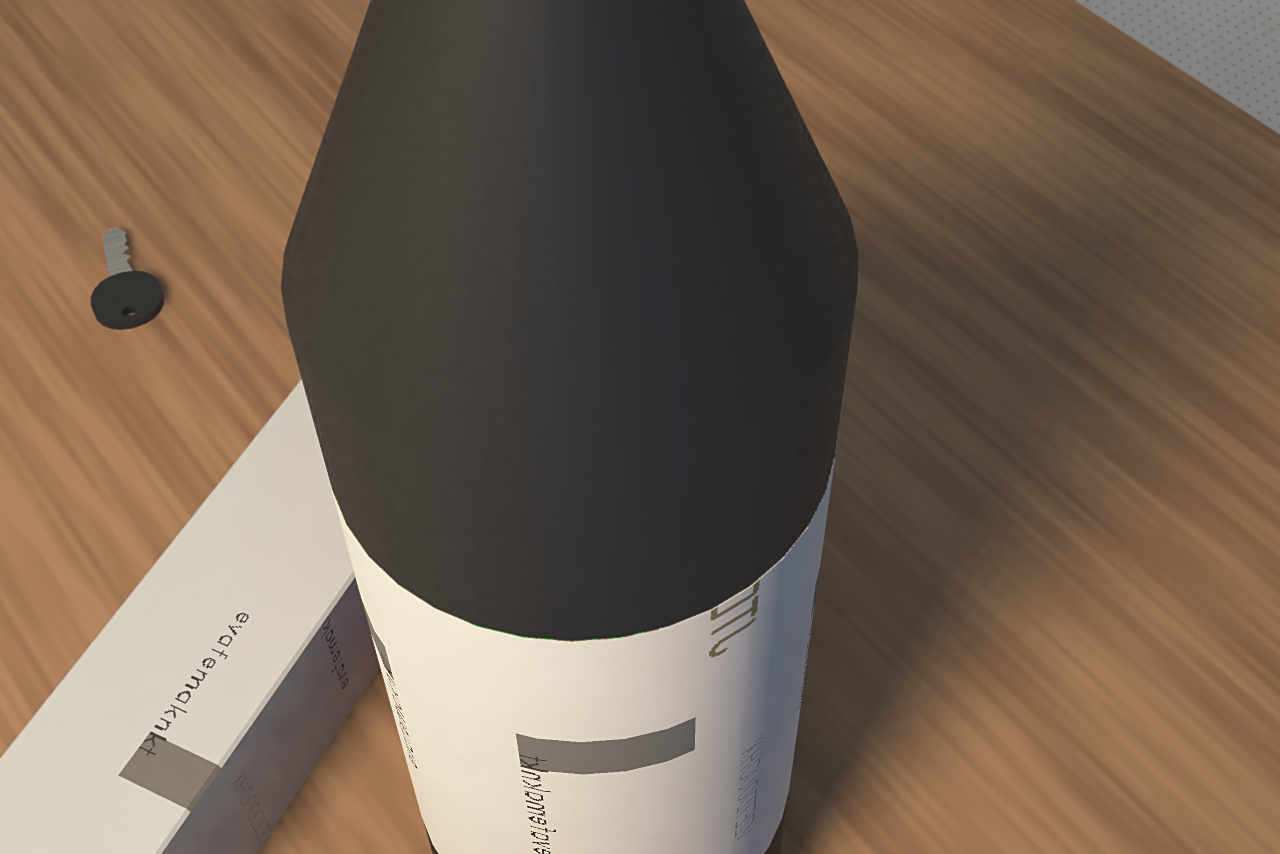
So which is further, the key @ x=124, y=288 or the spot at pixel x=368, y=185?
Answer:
The key @ x=124, y=288.
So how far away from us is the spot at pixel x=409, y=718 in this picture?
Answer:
264 mm.
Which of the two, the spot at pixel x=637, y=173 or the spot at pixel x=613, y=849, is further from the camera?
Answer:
The spot at pixel x=613, y=849.
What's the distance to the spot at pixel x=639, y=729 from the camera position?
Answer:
239 mm.
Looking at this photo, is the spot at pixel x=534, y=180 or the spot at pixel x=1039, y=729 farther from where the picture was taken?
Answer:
The spot at pixel x=1039, y=729.
